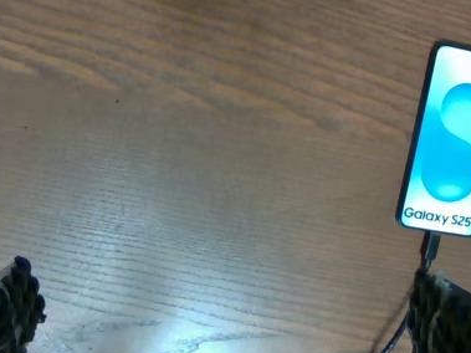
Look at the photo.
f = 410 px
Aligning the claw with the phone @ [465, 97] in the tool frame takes 20 cm right and 3 cm down.
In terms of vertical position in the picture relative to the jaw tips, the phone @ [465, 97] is further up.
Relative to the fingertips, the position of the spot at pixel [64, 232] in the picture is higher.
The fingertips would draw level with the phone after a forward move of 25 cm.
